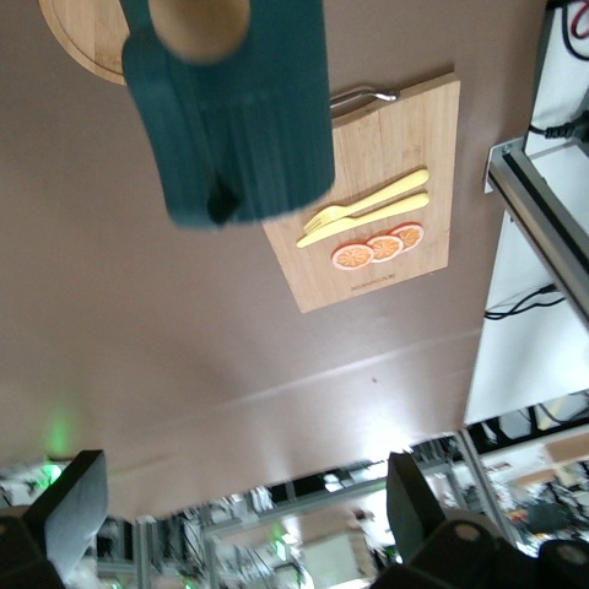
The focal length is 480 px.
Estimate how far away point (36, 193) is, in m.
0.489
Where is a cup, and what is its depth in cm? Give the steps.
Location: (236, 117)
Edges: (140, 115), (327, 102)
Size in pixels = √((327 − 140)² + (115 − 102)²) = 187 px
Actual size ≈ 6.6 cm
Depth = focal length × actual size ÷ size in pixels = 480 × 6.6 ÷ 187 = 16.9 cm
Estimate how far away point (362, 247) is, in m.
0.648
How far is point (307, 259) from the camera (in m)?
0.651
